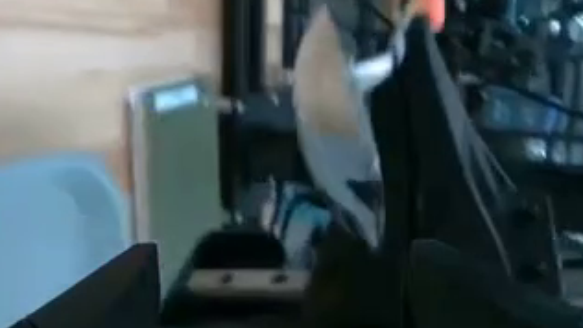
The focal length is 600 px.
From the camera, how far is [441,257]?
10.0cm

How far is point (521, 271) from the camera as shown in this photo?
148 mm

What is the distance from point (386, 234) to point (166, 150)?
319 mm

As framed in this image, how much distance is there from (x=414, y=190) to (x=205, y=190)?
0.391 metres

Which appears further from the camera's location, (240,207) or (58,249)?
(240,207)

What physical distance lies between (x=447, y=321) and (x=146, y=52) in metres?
0.373

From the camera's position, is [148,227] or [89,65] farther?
[148,227]

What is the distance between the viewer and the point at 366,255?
170mm

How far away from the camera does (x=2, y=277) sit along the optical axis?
29.8cm

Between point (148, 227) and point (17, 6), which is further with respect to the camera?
point (148, 227)

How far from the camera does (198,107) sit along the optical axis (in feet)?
1.642

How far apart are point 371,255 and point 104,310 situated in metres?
0.104

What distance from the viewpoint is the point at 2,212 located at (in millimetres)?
293

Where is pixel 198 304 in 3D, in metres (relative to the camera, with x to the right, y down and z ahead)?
(-0.030, 0.046, 0.190)

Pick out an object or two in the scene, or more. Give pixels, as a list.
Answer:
- bowl [334, 104]

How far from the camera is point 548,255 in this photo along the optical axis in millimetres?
149

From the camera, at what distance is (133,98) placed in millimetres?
407

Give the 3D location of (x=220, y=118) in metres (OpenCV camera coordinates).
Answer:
(-0.067, -0.041, 0.547)
